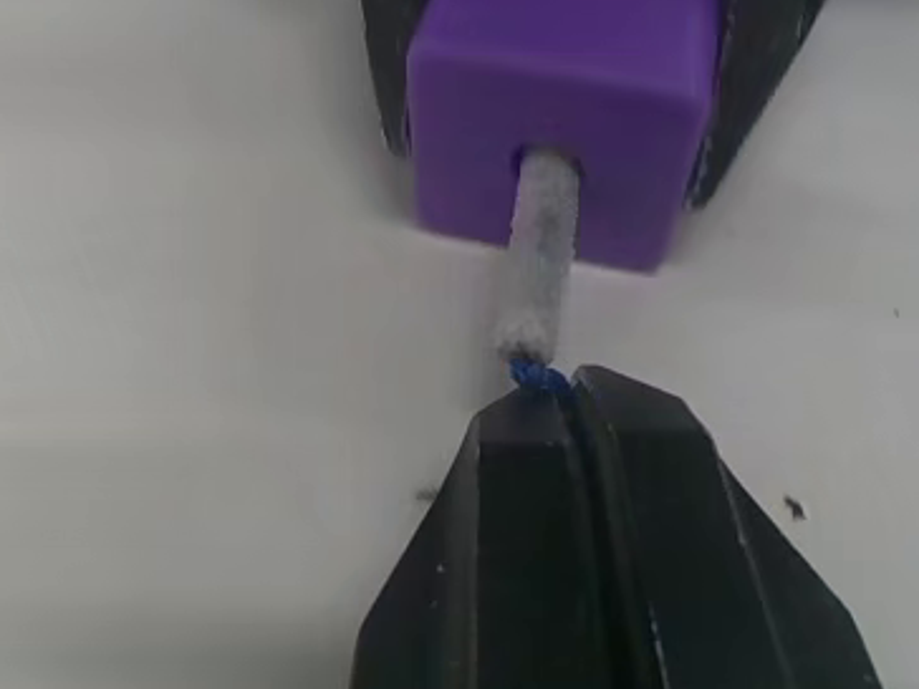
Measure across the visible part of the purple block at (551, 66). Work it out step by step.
True span ≈ 2.8 cm
Opposite edges: (415, 40), (710, 97)
Apparent span = √((710 - 415)² + (97 - 40)²) = 300 px
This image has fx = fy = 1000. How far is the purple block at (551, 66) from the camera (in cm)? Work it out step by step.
Distance = focal length · true span / apparent span = 1000 · 2.8 / 300 = 9.3 cm
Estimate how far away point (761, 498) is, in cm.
9.9
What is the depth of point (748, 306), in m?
0.111
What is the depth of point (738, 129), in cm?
10.3
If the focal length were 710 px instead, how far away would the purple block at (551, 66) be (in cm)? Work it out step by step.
Distance = focal length · true span / apparent span = 710 · 2.8 / 300 = 6.6 cm
